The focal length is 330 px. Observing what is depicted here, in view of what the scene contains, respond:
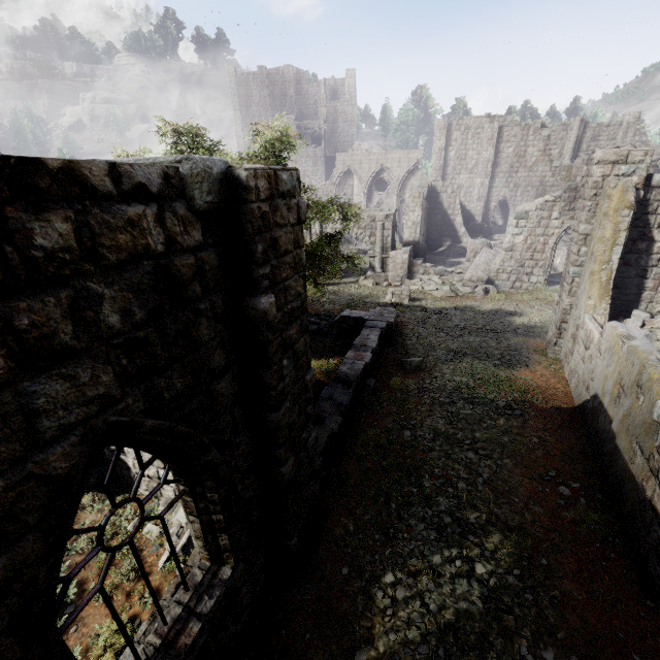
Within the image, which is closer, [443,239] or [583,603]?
[583,603]

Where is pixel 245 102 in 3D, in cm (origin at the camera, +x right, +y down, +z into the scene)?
(-1390, -3762, 5459)

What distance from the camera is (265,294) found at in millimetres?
3887

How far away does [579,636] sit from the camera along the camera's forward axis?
5000 millimetres

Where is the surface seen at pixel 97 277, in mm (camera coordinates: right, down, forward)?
(-1638, -367, 2324)

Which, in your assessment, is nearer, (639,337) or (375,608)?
(375,608)

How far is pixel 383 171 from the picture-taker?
39.6 metres

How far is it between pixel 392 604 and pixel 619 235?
11939mm

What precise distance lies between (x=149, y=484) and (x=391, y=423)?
6.33 meters

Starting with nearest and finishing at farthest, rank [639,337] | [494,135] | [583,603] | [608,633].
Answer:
[608,633] < [583,603] < [639,337] < [494,135]

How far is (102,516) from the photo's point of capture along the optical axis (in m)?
7.10

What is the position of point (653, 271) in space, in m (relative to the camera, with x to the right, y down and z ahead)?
(10.90, -1.96, 11.12)

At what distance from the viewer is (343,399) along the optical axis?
948 cm

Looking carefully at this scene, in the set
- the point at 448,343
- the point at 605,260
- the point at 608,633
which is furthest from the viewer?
the point at 448,343

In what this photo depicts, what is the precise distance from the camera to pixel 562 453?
27.5ft

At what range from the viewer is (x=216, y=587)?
4.30m

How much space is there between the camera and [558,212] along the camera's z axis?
1883cm

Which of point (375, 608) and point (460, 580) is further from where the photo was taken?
point (460, 580)

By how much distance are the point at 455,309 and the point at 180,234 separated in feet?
57.8

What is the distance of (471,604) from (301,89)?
6524 centimetres

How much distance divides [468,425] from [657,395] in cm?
430

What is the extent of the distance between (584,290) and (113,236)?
13460 mm

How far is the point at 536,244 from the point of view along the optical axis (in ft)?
65.1
